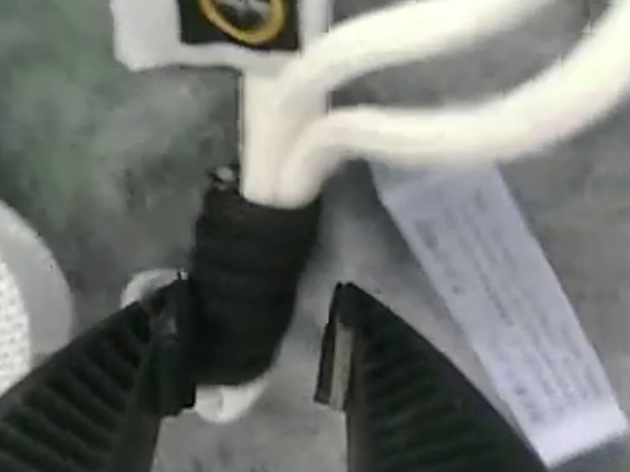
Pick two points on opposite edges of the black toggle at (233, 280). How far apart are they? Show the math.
Physical span ≈ 1.7 cm
Edge pixels: (188, 267), (294, 298)
Span in pixels = √((294 - 188)² + (298 - 267)²) = 110 px
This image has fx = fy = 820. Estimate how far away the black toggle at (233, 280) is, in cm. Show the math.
Depth = focal length · physical span / span in pixels = 820 · 1.7 / 110 = 12.7 cm
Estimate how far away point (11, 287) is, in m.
0.106
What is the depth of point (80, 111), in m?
0.124
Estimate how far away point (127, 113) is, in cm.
12.4
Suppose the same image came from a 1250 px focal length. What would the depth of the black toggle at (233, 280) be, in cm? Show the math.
Depth = focal length · physical span / span in pixels = 1250 · 1.7 / 110 = 19.3 cm
